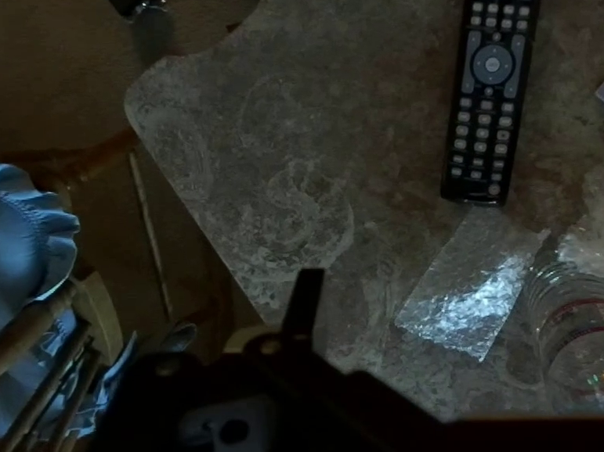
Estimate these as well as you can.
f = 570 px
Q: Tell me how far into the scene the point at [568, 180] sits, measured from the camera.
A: The point at [568, 180] sits about 39.4 centimeters away.
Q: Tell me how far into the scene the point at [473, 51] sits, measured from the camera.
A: The point at [473, 51] sits about 35.2 centimeters away.
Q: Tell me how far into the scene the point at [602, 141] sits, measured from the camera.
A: The point at [602, 141] sits about 37.9 centimeters away.
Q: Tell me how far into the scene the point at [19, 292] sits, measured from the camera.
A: The point at [19, 292] sits about 70.5 centimeters away.
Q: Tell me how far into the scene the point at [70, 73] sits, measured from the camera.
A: The point at [70, 73] sits about 109.3 centimeters away.
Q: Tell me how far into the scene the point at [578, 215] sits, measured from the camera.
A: The point at [578, 215] sits about 40.1 centimeters away.
